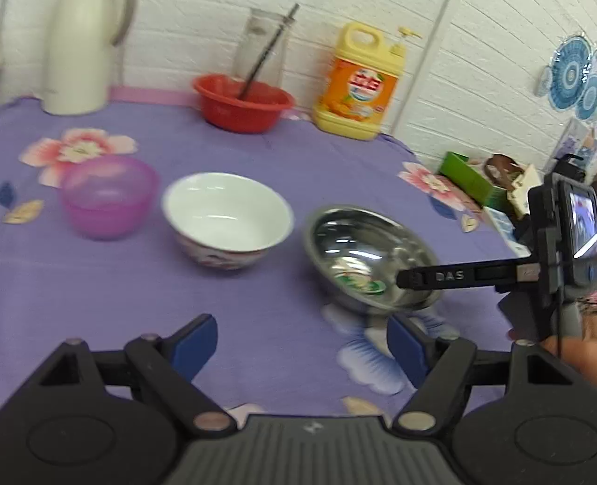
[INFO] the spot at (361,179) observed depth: 0.554 meters.
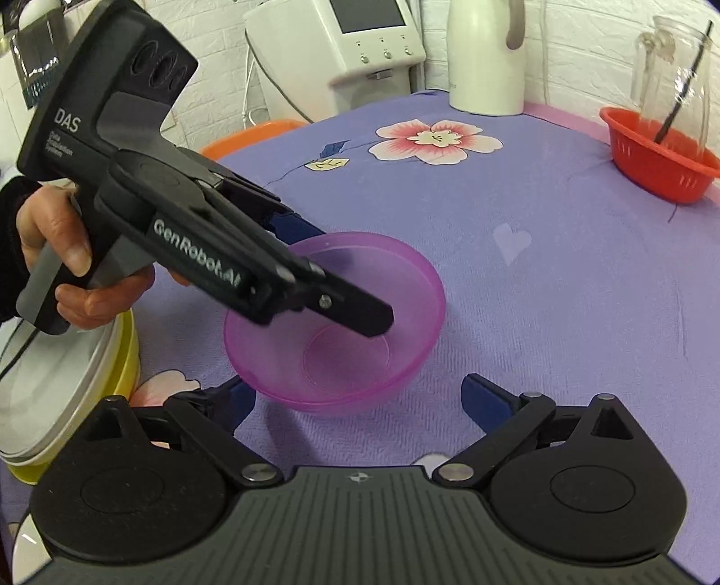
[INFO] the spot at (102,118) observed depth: 0.091 meters.
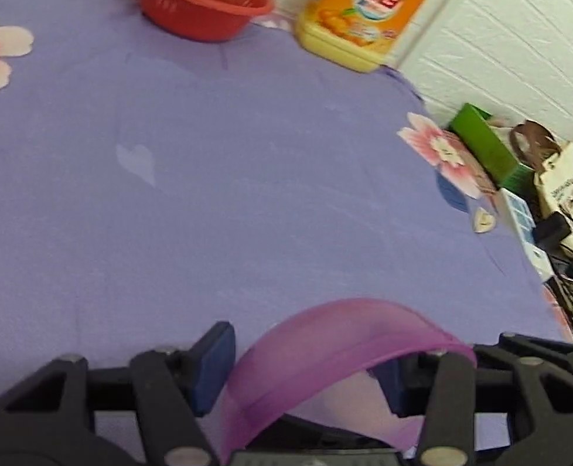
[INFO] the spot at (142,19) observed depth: 0.448 meters.
